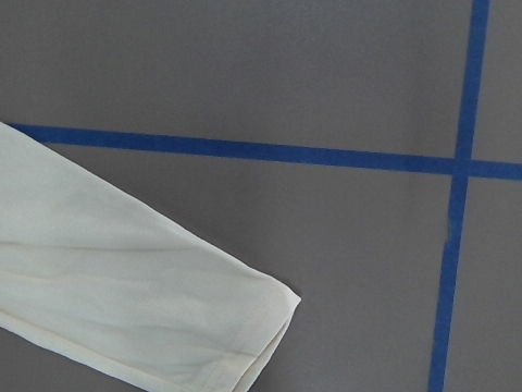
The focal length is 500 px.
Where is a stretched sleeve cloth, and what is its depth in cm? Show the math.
Position in the image: (62, 260)
Edge pixels: (39, 345), (126, 194)
Apparent size = sqrt((126 - 39)^2 + (345 - 194)^2) = 174 px
True size: about 11.1 cm
Depth = focal length * true size / apparent size = 500 * 11.1 / 174 = 31.9 cm
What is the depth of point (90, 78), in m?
0.303
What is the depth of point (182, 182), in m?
0.308
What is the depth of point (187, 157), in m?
0.306
